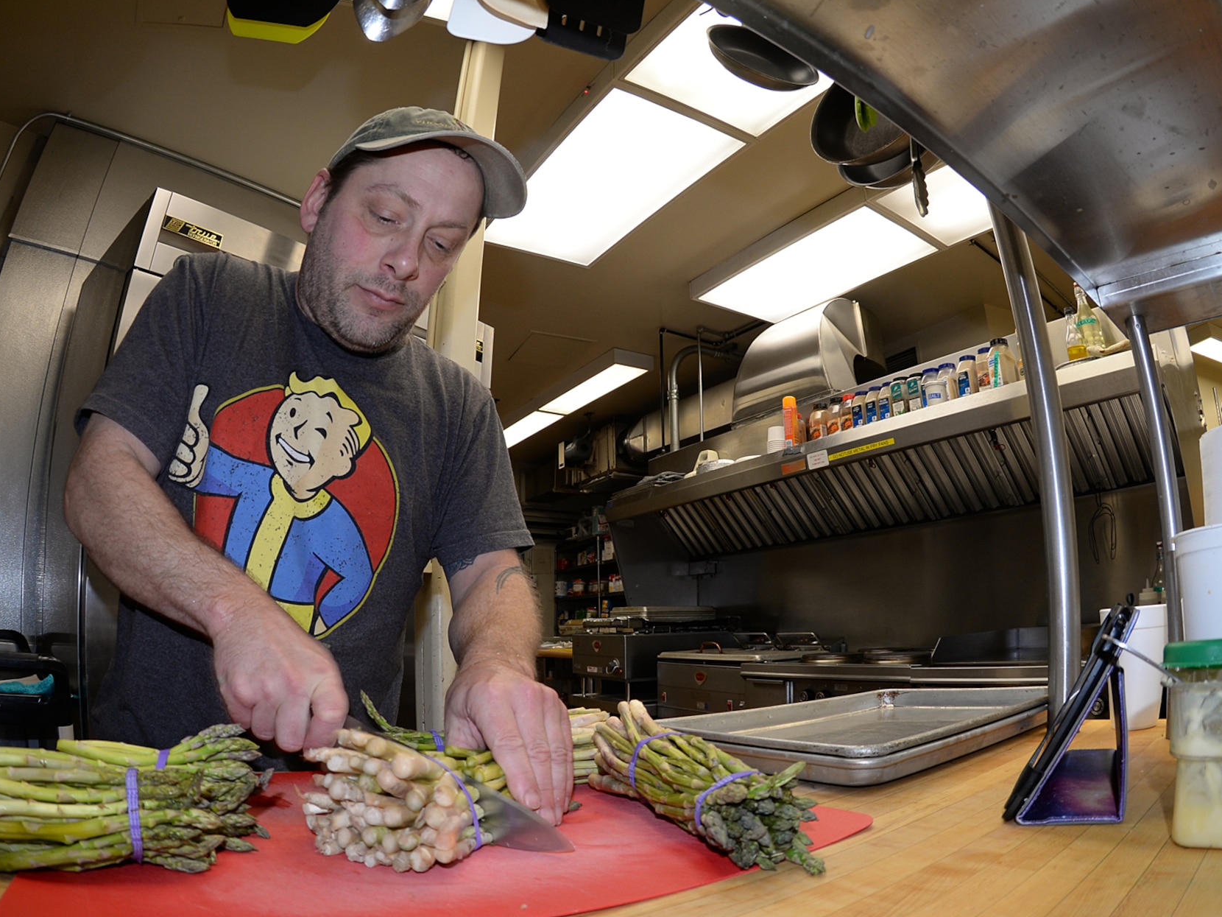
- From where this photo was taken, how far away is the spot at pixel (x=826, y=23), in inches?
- I'd estimate 23.1 inches.
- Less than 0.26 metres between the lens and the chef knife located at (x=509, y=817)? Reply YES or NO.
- NO
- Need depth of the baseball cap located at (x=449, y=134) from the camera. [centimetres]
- Close to 95.3 centimetres.
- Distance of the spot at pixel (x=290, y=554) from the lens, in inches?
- Estimated at 37.8 inches.
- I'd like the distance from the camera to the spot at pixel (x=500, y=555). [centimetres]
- 104.8 centimetres.
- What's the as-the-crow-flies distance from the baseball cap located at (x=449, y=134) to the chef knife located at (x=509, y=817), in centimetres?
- Just about 70.2 centimetres.
